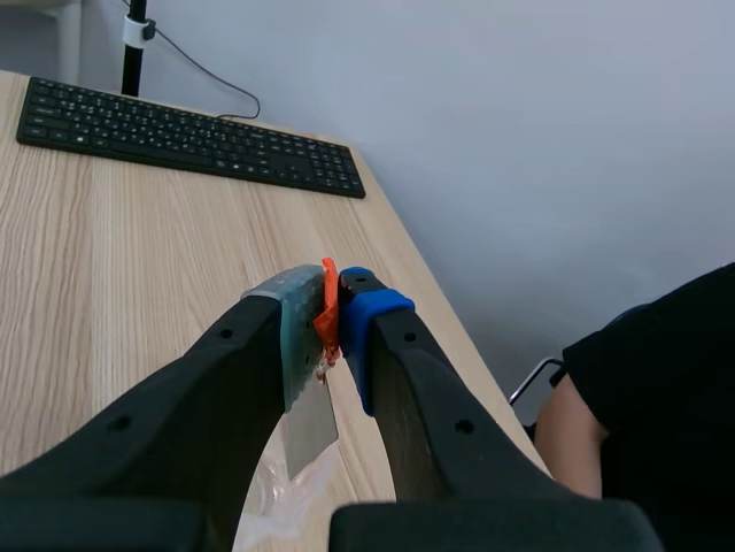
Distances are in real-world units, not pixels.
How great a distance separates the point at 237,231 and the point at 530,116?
461 millimetres

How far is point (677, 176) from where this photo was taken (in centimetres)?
65.8

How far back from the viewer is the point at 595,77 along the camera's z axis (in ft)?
2.038

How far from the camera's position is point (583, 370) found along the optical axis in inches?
22.41

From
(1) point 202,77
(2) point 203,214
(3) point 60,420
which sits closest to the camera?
(3) point 60,420

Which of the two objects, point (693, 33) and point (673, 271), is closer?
point (693, 33)

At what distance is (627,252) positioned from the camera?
73.8 centimetres

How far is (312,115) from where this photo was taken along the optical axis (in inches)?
30.04

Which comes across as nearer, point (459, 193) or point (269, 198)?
point (269, 198)

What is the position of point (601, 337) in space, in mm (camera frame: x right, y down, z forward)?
(296, 84, 584)

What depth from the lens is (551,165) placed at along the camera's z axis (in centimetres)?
69.9

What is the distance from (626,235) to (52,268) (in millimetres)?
768

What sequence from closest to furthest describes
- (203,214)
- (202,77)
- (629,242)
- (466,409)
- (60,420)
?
(466,409) → (60,420) → (203,214) → (629,242) → (202,77)

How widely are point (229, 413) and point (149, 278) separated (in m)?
0.378

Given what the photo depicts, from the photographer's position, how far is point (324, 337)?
122mm

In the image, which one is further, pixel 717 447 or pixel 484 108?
pixel 484 108

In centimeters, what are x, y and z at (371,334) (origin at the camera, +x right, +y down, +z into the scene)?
(-0.1, 1.4, 10.2)

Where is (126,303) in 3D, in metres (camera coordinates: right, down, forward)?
(-0.214, 0.025, 0.386)

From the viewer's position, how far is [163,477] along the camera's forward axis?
0.206ft

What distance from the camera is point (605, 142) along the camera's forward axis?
0.661m

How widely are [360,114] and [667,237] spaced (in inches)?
20.95

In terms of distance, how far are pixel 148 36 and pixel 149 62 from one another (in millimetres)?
232

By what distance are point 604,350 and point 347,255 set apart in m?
0.345
